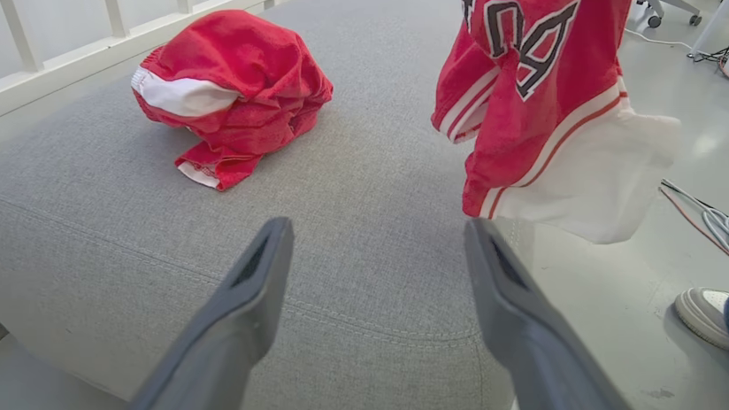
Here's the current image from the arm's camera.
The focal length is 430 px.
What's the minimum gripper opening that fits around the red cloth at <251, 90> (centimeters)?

11.2

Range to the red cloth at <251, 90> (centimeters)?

32.8

